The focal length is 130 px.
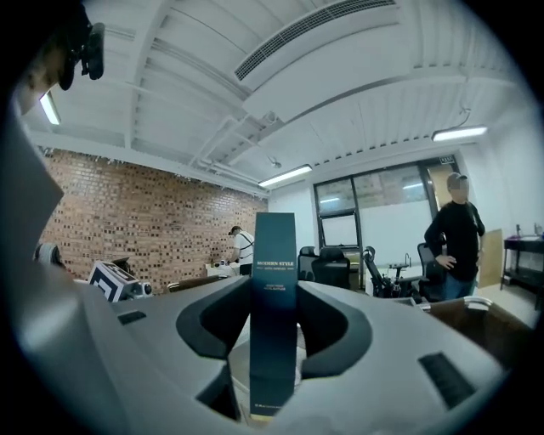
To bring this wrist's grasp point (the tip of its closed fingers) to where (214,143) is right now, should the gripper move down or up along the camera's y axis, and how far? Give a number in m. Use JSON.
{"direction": "up", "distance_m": 1.078}

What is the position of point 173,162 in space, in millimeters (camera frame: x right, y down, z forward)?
(-1780, -943, 1864)

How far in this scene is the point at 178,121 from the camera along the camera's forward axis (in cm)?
128.2

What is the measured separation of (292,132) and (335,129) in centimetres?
67.5

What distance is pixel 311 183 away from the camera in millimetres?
3086

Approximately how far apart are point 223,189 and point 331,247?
2400 mm

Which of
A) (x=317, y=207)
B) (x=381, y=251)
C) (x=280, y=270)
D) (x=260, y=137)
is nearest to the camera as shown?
(x=280, y=270)

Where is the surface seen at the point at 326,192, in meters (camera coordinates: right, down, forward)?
(1.325, -0.561, 2.988)

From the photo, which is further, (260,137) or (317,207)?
(317,207)

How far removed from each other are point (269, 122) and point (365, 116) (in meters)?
1.399

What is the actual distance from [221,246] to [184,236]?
75.9 centimetres

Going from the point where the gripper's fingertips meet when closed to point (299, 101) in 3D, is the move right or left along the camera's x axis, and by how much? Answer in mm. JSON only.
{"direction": "right", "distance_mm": 255}

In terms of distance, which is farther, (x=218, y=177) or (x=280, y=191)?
(x=280, y=191)

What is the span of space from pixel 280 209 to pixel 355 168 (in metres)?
2.104

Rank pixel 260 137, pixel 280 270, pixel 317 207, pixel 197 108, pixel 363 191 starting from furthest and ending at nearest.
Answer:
1. pixel 317 207
2. pixel 363 191
3. pixel 260 137
4. pixel 197 108
5. pixel 280 270

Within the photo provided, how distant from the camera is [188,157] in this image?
205.1 cm

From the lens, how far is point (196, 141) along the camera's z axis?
1732 millimetres

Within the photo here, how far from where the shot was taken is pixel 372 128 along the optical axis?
4.913 ft

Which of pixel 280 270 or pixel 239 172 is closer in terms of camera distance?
pixel 280 270

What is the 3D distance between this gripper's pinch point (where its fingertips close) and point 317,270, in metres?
1.653

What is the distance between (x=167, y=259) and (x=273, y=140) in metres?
2.652

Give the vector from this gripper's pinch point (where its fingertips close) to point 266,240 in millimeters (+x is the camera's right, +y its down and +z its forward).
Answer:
(1, -31, 6)

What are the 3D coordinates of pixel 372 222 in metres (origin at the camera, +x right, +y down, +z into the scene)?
(2.065, 0.146, 2.257)

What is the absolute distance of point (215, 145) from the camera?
1.584 meters

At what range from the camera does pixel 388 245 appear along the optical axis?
199.9 centimetres

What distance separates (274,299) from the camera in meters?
0.096

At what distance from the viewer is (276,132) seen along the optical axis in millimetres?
1546
